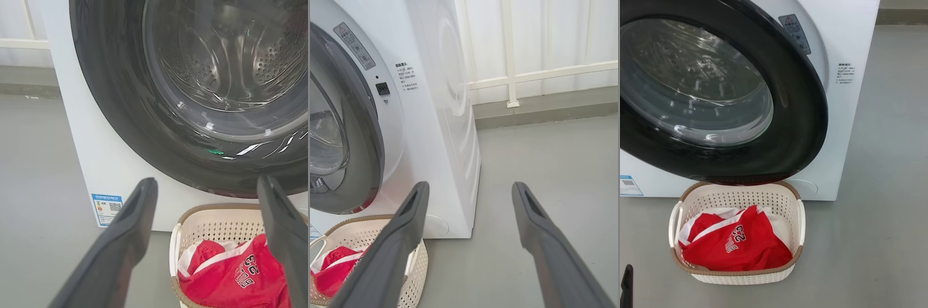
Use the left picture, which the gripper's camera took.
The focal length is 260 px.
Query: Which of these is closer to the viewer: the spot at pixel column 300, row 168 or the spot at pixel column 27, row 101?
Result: The spot at pixel column 300, row 168
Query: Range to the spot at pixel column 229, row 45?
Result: 42.4 centimetres
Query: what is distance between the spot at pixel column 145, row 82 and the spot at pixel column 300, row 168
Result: 30.4 centimetres
